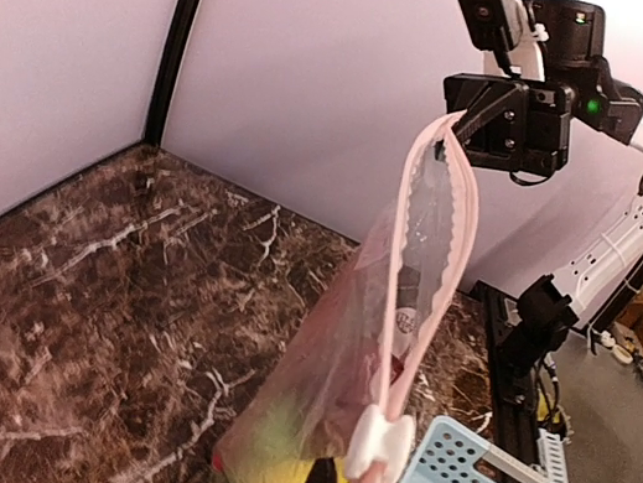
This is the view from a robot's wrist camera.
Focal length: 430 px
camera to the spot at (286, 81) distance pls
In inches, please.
Roughly 28.2 inches from the viewpoint.
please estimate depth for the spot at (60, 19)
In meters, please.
0.433 meters from the camera.
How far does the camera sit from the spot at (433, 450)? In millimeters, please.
Approximately 378 millimeters.
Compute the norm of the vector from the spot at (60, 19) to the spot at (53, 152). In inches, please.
About 8.0 inches apart.
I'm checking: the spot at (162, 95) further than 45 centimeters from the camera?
Yes
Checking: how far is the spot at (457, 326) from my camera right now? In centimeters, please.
65.2 centimeters from the camera.
